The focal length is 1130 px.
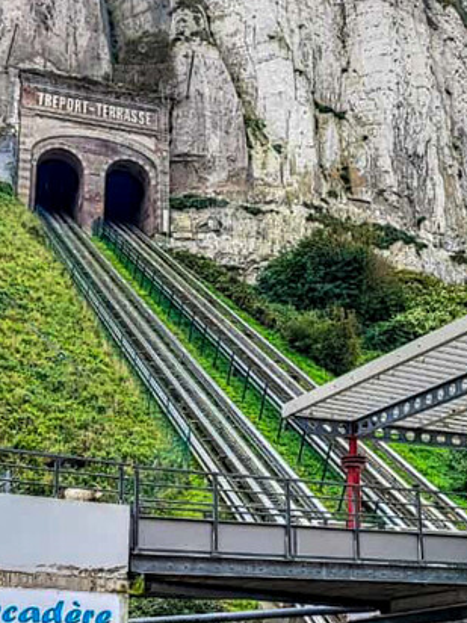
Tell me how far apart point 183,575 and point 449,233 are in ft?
194

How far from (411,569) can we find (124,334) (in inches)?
1068

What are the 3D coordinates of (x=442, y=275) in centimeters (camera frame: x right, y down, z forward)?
(1245, -213, 6680)

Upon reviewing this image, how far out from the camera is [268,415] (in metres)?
36.9

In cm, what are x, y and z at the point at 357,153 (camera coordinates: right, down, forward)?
(788, -999, 7164)

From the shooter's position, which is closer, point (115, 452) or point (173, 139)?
point (115, 452)

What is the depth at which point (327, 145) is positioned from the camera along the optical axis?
70.4 m

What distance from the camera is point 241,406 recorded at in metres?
37.1

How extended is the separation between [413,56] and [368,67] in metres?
3.75

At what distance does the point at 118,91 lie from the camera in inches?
2498

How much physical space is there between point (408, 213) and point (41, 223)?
24.4 metres

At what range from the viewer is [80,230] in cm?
5898

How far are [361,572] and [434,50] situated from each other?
224 ft

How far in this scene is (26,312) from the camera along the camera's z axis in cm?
4259

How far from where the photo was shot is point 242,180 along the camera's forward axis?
210 feet

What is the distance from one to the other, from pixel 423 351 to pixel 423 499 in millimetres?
13483

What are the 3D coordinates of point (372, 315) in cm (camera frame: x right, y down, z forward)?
(674, 18, 5439)

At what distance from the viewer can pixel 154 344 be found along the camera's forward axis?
1646 inches

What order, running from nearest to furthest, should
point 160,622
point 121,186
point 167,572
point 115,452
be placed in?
point 167,572, point 160,622, point 115,452, point 121,186

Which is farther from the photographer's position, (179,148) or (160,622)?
(179,148)

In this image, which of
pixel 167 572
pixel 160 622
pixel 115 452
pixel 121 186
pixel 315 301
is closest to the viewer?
pixel 167 572

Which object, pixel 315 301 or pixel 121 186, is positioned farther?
pixel 121 186

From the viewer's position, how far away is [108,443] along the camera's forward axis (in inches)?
1259
